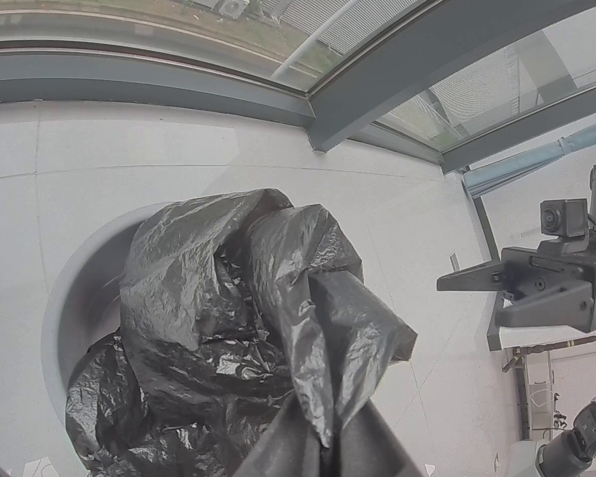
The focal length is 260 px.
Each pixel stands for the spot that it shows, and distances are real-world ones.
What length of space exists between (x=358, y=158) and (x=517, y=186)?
7.255 ft

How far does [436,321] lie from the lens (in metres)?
1.00

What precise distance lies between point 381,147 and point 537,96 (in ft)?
3.75

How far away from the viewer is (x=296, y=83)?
0.67 meters

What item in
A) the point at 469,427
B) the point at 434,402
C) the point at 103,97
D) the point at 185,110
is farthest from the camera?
the point at 469,427

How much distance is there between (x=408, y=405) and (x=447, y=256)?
874 millimetres

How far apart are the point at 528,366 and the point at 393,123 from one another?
279.6cm

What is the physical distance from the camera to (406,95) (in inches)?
22.06

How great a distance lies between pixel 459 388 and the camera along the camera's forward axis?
102.2cm

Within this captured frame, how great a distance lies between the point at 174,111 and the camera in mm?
487

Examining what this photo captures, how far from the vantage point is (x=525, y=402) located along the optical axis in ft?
6.46

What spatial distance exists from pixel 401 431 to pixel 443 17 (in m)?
1.13

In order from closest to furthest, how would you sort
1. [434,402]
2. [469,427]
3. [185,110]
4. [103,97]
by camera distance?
[103,97]
[185,110]
[434,402]
[469,427]

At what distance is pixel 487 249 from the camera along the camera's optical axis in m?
2.25

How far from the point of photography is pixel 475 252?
5.975ft

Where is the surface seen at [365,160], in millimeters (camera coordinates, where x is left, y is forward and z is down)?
(-256, 961, -301)

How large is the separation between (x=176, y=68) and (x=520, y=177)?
2.74m

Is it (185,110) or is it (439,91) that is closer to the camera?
(185,110)

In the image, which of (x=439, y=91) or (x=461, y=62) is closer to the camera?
(x=461, y=62)

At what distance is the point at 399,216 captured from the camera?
3.341 feet

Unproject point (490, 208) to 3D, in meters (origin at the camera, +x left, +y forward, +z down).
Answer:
(-1.954, 2.248, -0.315)

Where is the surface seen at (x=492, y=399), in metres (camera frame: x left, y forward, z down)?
(-1.356, 1.366, 1.148)
